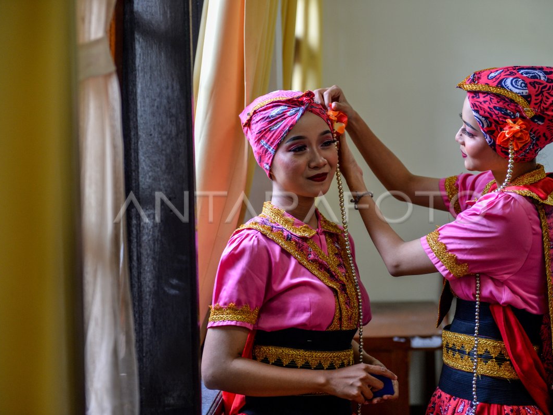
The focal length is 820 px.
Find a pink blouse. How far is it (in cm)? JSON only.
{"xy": [275, 284], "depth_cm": 167.6}
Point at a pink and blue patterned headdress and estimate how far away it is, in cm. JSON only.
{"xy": [525, 106], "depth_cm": 184.4}
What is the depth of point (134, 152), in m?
1.618
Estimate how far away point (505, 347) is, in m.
1.846
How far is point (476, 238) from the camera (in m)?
1.847
